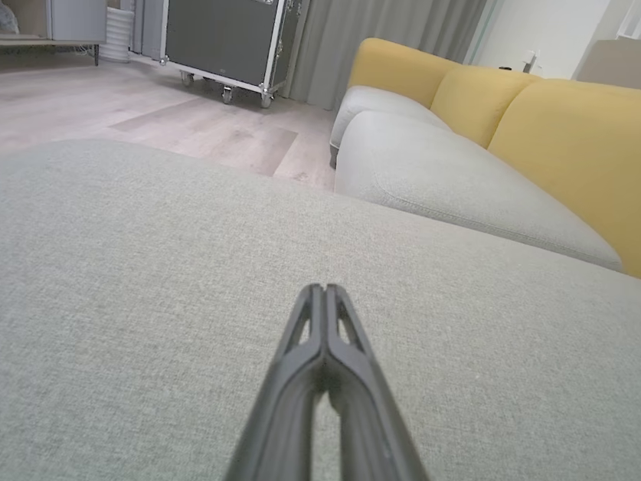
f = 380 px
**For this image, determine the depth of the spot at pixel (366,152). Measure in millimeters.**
972

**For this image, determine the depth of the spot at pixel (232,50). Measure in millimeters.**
2425

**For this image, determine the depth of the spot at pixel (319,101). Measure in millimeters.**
3559

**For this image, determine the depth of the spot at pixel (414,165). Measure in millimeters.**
832

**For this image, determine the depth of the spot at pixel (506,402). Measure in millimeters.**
214

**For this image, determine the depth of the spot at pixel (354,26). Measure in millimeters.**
3293

